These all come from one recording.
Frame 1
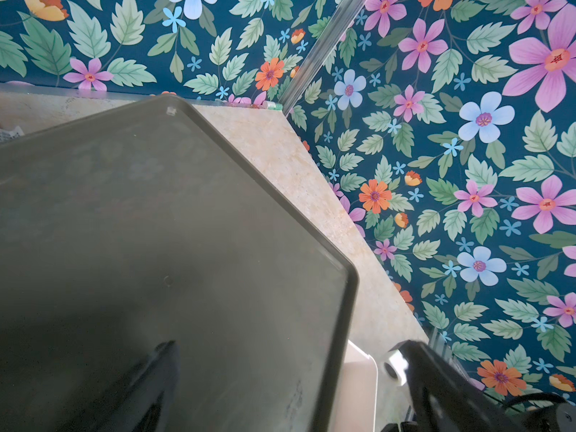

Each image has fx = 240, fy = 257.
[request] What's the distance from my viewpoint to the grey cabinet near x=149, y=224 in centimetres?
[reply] approximately 12.8 centimeters
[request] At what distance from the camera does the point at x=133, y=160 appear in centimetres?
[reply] approximately 13.9 centimeters
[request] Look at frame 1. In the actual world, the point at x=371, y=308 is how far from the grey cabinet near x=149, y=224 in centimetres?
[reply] approximately 51.3 centimeters
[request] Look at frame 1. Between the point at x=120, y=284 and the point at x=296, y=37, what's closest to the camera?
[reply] the point at x=120, y=284
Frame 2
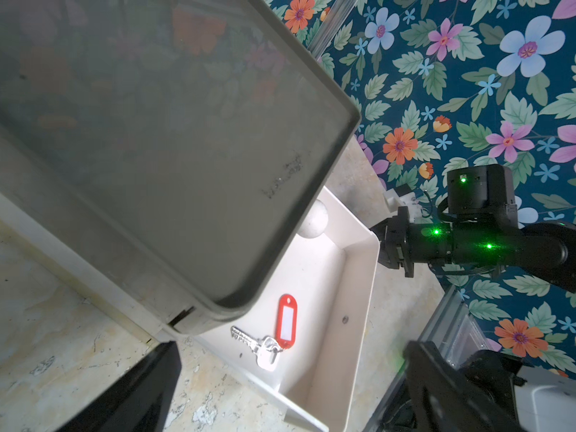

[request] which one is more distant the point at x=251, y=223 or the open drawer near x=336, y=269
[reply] the open drawer near x=336, y=269
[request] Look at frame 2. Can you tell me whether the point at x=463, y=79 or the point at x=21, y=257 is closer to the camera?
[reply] the point at x=21, y=257
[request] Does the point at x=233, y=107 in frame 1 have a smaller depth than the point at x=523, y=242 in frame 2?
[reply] no
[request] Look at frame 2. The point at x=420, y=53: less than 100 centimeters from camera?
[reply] yes
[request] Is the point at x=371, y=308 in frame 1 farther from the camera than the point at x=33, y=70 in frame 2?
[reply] yes
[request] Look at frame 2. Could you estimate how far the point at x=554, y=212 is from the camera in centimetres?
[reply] approximately 46.3 centimeters
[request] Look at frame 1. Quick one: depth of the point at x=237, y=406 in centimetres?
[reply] approximately 11.1 centimeters
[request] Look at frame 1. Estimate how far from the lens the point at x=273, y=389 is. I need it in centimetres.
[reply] approximately 12.5 centimeters
